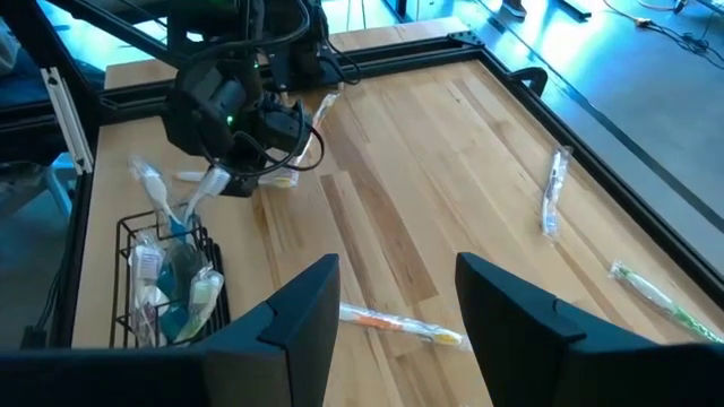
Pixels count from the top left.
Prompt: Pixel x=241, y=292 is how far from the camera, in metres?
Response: I'd say 0.434 metres.

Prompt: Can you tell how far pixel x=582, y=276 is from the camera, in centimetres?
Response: It's 46.1 centimetres away.

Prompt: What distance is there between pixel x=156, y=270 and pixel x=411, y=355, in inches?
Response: Straight line: 10.4 inches.

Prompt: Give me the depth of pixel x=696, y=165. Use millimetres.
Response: It's roughly 1816 millimetres from the lens.

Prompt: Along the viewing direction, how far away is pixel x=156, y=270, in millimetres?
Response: 268 millimetres.

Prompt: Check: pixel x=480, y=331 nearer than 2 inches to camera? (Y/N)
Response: N

